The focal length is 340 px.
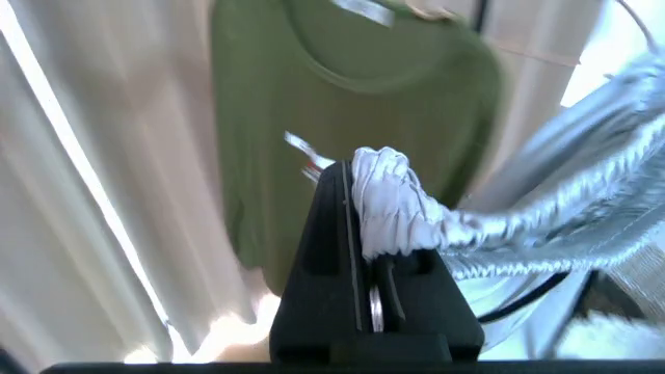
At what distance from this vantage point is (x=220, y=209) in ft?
2.495

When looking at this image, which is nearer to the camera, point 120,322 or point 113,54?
point 113,54

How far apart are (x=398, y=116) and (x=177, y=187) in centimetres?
50.5

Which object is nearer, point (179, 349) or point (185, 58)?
point (185, 58)

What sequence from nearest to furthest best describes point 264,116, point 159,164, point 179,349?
point 264,116 < point 159,164 < point 179,349

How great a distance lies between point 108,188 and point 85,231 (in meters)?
0.108

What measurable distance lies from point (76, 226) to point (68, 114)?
0.755 feet

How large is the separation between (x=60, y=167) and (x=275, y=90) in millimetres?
420

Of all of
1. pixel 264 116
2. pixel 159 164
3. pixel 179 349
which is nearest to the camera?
pixel 264 116

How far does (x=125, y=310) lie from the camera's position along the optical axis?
2.614 ft

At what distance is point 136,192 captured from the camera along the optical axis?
0.660 meters

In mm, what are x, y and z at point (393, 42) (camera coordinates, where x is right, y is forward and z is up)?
(65, 338, 145)

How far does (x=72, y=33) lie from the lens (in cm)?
48.8

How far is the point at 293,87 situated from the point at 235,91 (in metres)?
0.099

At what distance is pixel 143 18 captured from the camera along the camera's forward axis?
0.512 m

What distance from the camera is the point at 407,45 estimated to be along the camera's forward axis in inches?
13.09

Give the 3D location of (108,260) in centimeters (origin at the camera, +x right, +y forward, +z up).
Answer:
(-46.7, 71.0, -15.8)

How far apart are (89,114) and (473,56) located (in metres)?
0.579

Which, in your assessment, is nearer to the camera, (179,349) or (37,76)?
(37,76)

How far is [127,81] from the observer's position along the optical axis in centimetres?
55.0

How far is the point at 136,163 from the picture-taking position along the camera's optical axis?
24.82 inches

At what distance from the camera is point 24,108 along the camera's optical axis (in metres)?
0.509

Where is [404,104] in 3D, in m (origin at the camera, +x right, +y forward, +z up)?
(0.083, 0.369, 0.089)
